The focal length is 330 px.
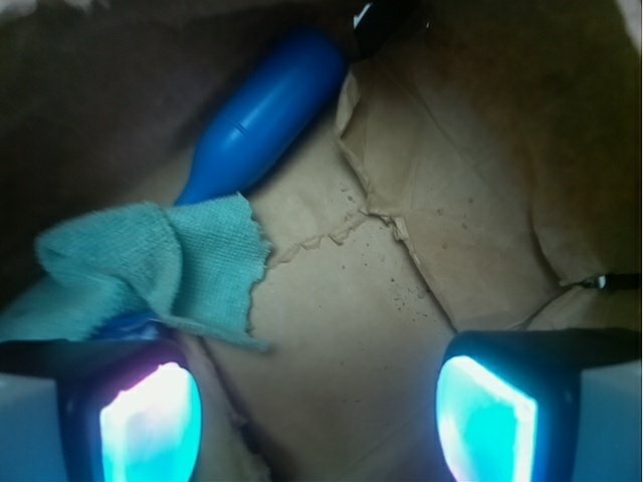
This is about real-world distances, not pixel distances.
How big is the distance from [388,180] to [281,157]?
2.13 inches

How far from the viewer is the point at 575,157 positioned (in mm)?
123

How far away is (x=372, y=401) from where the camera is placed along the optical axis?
0.146 metres

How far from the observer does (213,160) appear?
5.81 inches

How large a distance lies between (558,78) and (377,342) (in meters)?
0.129

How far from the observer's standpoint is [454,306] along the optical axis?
151 mm

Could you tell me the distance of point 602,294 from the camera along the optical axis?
0.420 ft

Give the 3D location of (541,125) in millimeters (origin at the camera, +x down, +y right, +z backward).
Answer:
(-50, 98, -130)

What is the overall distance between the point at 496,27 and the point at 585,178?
0.069 meters

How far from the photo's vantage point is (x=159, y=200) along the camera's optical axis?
170 mm

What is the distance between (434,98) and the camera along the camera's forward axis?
164mm

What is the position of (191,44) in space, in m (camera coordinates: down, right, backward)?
(-0.083, -0.047, -0.133)

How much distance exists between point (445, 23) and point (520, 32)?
0.120 feet

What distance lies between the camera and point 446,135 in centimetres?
16.4

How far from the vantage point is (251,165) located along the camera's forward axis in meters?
0.150

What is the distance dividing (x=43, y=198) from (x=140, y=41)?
86 mm

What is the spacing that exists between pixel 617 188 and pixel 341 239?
11.2 centimetres

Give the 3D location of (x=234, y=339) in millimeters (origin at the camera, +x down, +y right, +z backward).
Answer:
(41, -31, -143)
